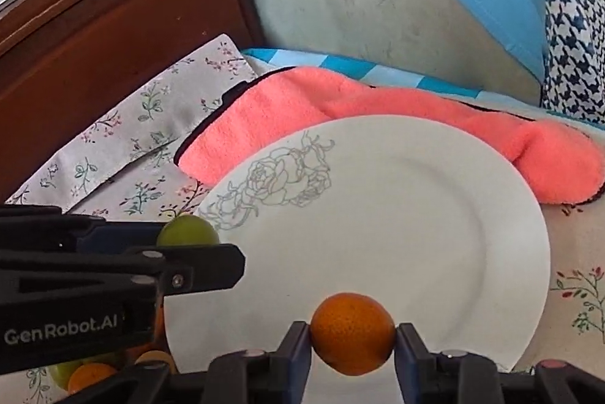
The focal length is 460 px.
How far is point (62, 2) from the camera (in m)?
0.294
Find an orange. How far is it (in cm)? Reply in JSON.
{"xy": [351, 329], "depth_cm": 13.3}
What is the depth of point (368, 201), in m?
0.262
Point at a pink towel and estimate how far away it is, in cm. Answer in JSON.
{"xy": [565, 169], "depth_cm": 23.4}
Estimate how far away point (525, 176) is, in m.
0.239
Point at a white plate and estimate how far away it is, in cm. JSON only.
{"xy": [398, 210], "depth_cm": 25.3}
